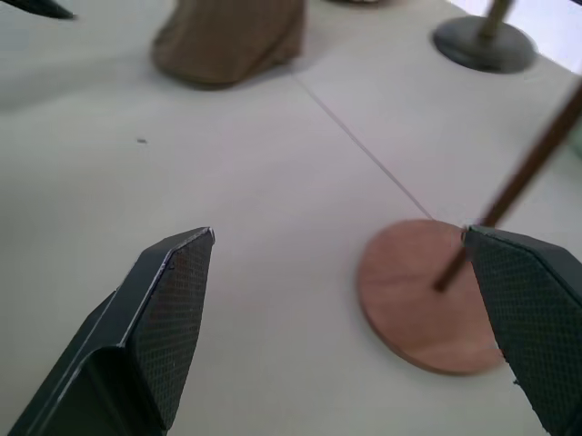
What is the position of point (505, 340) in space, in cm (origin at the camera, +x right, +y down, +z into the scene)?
(5.1, 2.9, 8.3)

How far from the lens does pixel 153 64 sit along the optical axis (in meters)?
0.508

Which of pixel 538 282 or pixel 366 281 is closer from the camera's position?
pixel 538 282

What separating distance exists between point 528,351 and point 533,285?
14 millimetres

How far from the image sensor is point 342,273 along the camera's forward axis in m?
0.322

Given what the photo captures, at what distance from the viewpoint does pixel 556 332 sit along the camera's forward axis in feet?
0.220

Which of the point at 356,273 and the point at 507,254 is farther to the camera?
the point at 356,273

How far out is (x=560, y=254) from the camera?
0.241ft

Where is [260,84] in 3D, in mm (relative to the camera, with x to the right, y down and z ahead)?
(-35, -184, 493)

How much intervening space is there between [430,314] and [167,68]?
424 mm

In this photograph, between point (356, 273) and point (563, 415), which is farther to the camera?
point (356, 273)

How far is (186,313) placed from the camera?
0.080 metres

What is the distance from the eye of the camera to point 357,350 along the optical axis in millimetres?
283

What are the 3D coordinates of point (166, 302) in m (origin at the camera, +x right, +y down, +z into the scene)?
(-0.023, 0.016, 0.069)

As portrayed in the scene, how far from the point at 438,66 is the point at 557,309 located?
1.878ft

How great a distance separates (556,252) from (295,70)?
1.629ft

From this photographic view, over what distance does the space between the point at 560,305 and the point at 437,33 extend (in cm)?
64.3

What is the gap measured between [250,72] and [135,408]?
1.564 ft

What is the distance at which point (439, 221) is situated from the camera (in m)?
0.351

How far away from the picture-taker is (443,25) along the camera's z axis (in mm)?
596

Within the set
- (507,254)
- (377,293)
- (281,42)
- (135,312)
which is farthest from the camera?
(281,42)

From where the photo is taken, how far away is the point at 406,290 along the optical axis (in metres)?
0.304

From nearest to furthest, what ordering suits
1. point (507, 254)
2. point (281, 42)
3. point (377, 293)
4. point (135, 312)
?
1. point (135, 312)
2. point (507, 254)
3. point (377, 293)
4. point (281, 42)
